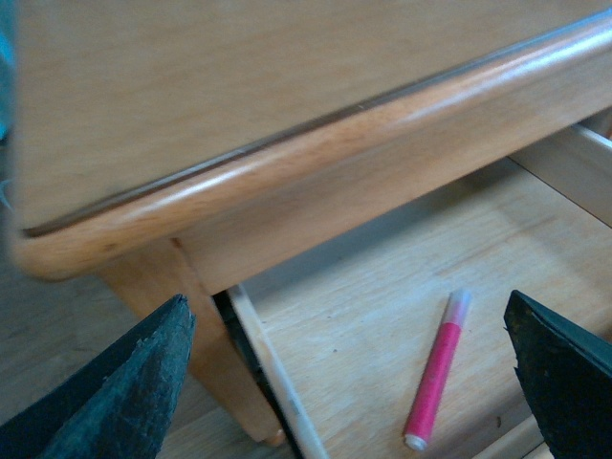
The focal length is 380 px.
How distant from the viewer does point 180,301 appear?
93 mm

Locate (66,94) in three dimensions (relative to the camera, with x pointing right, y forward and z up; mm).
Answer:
(-136, 215, 80)

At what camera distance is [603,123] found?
34.7cm

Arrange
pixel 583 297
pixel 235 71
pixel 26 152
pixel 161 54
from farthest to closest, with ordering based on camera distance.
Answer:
pixel 583 297
pixel 161 54
pixel 235 71
pixel 26 152

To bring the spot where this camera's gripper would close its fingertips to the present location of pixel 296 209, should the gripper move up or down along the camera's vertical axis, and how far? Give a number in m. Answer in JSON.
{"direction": "up", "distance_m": 0.032}

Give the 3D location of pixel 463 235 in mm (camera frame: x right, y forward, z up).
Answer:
(157, 380, -1)

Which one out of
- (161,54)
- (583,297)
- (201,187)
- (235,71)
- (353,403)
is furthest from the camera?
(583,297)

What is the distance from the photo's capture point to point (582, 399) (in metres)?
0.074

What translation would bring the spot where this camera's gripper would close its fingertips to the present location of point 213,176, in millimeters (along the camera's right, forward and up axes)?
(-49, 57, 43)

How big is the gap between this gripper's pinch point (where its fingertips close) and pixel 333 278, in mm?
260

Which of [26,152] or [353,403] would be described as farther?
[353,403]

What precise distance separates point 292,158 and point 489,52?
0.396 ft

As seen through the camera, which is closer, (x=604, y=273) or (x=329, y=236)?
(x=329, y=236)

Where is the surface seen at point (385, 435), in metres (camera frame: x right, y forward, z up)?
(0.058, 0.272, -0.144)

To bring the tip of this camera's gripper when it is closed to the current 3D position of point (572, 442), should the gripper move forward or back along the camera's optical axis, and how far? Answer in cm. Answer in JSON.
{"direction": "back", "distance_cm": 2.4}

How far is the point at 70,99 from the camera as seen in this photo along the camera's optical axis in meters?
0.210

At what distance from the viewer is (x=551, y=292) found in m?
0.331

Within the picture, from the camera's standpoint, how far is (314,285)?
0.355 metres

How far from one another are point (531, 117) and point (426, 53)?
0.103 metres

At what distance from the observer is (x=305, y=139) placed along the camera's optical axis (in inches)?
6.61

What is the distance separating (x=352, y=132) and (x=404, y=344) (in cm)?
21.0

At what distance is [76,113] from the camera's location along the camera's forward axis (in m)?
0.199

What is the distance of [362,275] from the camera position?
361 mm

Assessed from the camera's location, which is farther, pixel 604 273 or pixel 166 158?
pixel 604 273

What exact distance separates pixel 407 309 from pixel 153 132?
25.3cm

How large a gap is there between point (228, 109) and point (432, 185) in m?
0.145

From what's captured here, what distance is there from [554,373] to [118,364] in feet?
0.293
